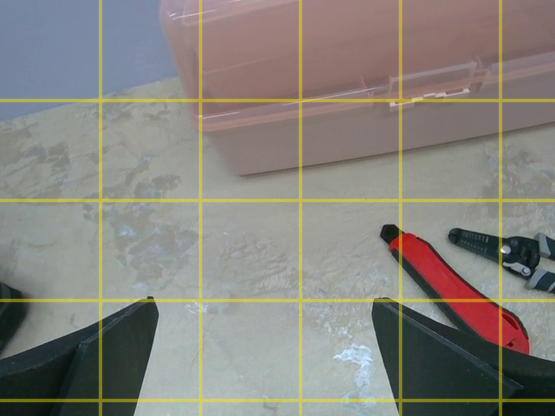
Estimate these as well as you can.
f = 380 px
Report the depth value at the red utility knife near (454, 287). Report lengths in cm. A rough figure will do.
33 centimetres
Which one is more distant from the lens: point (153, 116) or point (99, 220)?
Point (153, 116)
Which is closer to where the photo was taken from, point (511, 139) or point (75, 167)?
Point (511, 139)
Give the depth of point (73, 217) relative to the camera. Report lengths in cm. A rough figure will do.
46 centimetres
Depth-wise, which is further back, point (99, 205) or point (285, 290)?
Point (99, 205)
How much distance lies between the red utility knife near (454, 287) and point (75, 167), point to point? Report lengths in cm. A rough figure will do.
47 centimetres
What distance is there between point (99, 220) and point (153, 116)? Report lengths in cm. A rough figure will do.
16 centimetres
